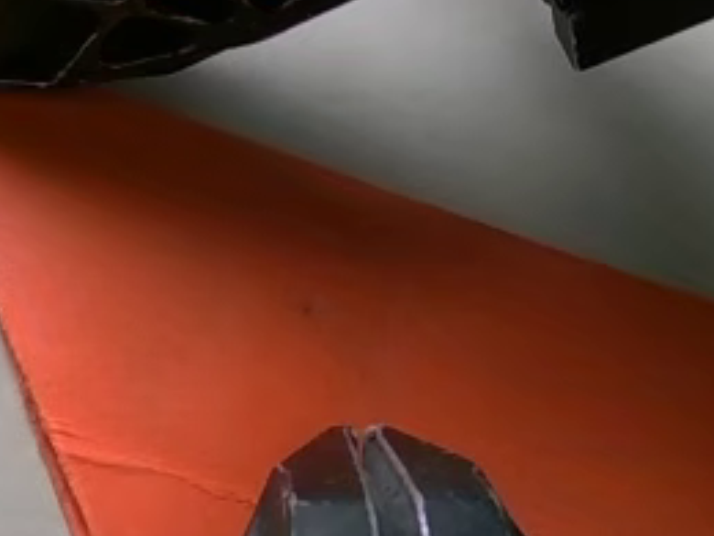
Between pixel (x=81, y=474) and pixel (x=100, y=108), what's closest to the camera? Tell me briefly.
Of pixel (x=81, y=474) and pixel (x=100, y=108), the camera is closer to pixel (x=81, y=474).
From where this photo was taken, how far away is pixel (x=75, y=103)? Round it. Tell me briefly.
Looking through the camera, pixel (x=75, y=103) is about 5 inches away.
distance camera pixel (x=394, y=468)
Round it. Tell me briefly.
From the lens, pixel (x=394, y=468) is about 3 inches away.
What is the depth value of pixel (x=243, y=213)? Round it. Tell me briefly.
Pixel (x=243, y=213) sits 5 inches from the camera.
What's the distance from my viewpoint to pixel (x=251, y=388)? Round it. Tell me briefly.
Along the camera's viewing axis, pixel (x=251, y=388) is 4 inches out.
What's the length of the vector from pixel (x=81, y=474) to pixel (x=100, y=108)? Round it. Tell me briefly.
From pixel (x=81, y=474) to pixel (x=100, y=108) it is 2 inches.
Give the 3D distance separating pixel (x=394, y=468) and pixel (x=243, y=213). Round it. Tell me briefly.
The distance separating pixel (x=394, y=468) and pixel (x=243, y=213) is roughly 2 inches.
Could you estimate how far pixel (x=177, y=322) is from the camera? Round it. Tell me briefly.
Pixel (x=177, y=322) is at a depth of 4 inches.
